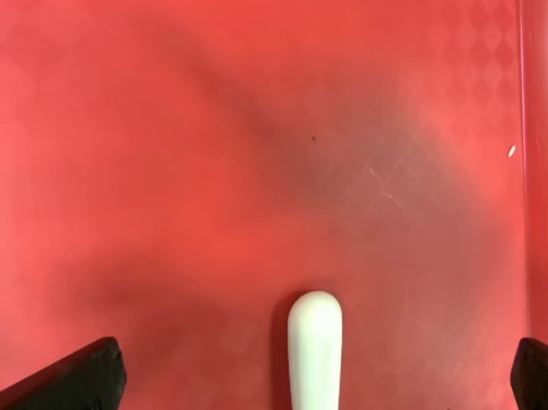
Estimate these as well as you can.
Prompt: Give me the side offset to the red tray at (210, 154), measured from the fingertips.
Response: left: 1.4 inches

Prompt: From this vantage point, how far off is the red tray at (210, 154)?
Response: 5.3 inches

